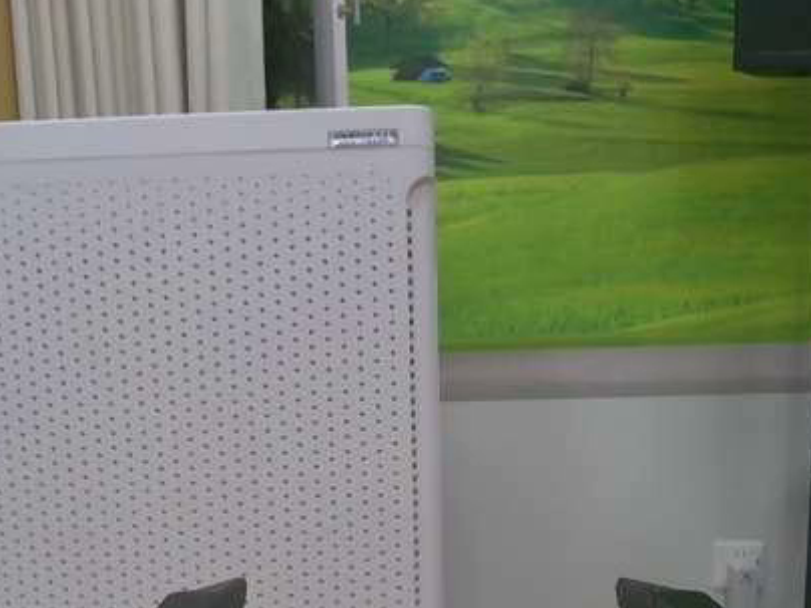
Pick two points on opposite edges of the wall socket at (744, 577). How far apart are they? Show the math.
Real size ≈ 8.1 cm
Endpoints: (714, 576), (764, 579)
Size in pixels = √((764 − 714)² + (579 − 576)²) = 50 px
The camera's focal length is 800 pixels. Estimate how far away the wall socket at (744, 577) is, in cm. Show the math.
Depth = focal length × real size / size in pixels = 800 × 8.1 / 50 = 129.6 cm
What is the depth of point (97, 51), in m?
1.156
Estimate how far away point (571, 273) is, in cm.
131.9
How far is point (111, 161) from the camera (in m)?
0.818
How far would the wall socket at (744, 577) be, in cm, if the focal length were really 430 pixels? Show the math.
Depth = focal length × real size / size in pixels = 430 × 8.1 / 50 = 69.7 cm
